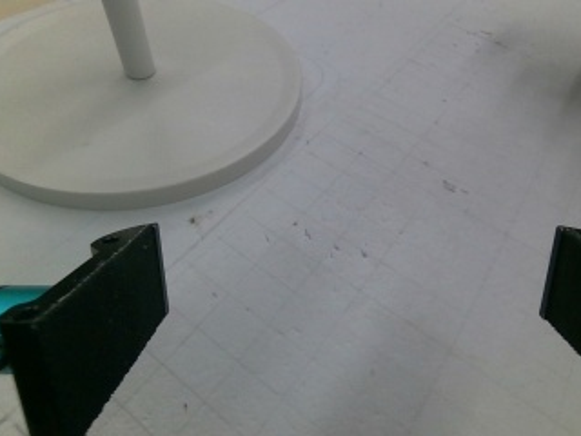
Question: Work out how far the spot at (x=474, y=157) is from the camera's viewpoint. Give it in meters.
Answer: Looks like 0.245 meters.

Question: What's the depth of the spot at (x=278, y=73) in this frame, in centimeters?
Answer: Around 26.8 centimeters.

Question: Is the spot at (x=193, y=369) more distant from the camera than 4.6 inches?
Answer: Yep

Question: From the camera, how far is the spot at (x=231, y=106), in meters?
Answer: Estimated at 0.245 meters.

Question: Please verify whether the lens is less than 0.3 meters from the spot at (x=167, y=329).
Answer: Yep

